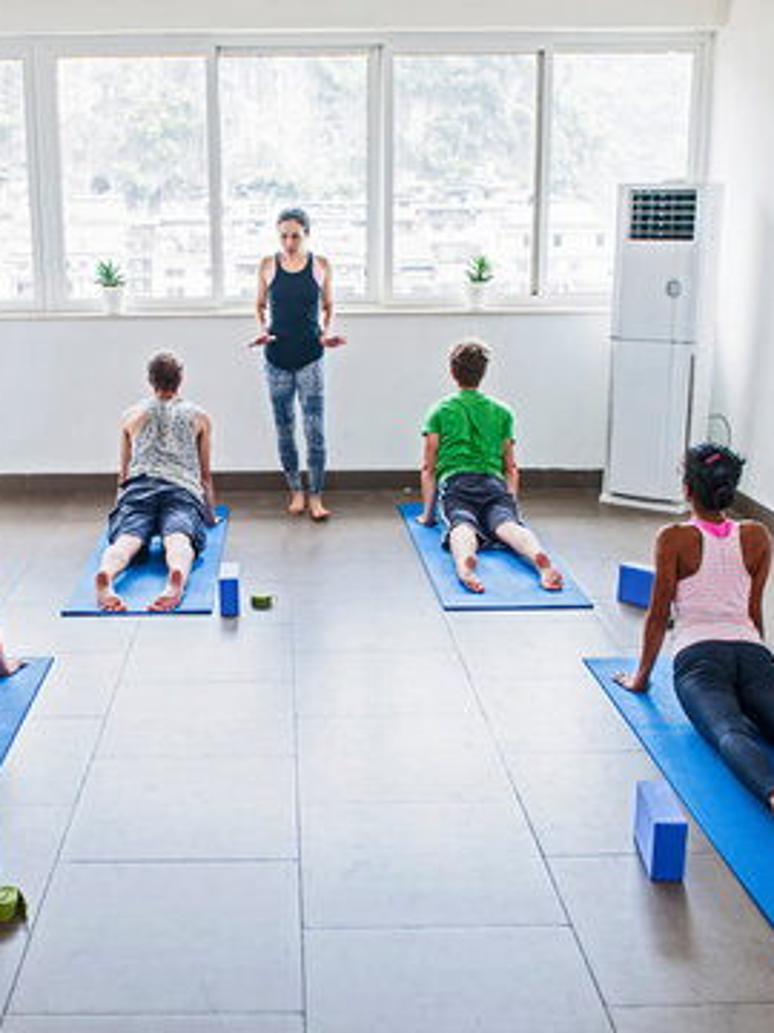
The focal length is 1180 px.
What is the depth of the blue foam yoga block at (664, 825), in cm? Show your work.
Opposite edges: (661, 780), (661, 883)
Actual size ≈ 22.8 cm
Size in the image = 883 - 780 = 103 px
Depth = focal length * actual size / size in the image = 1180 * 22.8 / 103 = 261.2 cm
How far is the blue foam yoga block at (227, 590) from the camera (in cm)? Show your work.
Opposite edges: (229, 562), (229, 618)
Actual size ≈ 20.8 cm
Size in the image = 618 - 562 = 56 px
Depth = focal length * actual size / size in the image = 1180 * 20.8 / 56 = 438.3 cm
